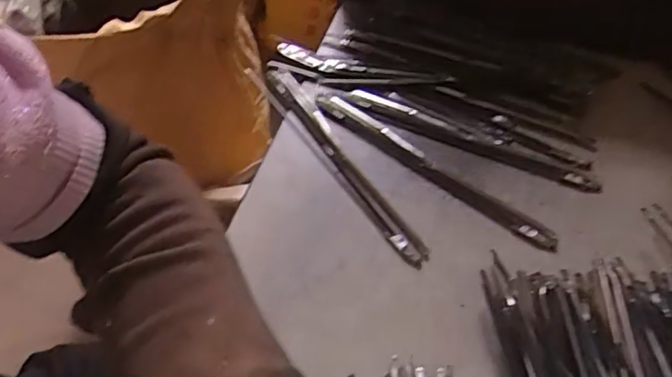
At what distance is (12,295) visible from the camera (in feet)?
3.543

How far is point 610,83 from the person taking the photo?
17.77 inches

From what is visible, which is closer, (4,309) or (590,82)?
(590,82)

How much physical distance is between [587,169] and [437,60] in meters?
0.137

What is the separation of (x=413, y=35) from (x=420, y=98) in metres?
0.065

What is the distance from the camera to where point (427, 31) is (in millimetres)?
468

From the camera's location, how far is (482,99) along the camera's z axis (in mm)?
432

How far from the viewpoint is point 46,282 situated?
108.9 cm

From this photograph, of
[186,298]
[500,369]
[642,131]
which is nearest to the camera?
[186,298]

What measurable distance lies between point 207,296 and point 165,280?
0.017 m

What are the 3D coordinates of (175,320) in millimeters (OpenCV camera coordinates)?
(-60, 50, 220)

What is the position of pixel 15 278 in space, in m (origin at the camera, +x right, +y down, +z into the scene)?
(-0.589, 0.166, 1.075)

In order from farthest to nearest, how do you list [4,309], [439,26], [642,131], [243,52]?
[4,309]
[243,52]
[439,26]
[642,131]

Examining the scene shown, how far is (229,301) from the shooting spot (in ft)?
0.769

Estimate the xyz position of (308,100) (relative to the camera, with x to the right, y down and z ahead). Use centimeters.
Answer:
(-2.0, -6.4, 43.0)

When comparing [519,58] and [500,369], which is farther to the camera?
[519,58]

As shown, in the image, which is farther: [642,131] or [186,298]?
[642,131]

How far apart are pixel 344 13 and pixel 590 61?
20.0cm

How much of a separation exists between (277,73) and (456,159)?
0.149 metres

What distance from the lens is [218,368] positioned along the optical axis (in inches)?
8.34

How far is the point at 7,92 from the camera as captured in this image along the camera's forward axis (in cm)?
21.3

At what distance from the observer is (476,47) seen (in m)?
0.454
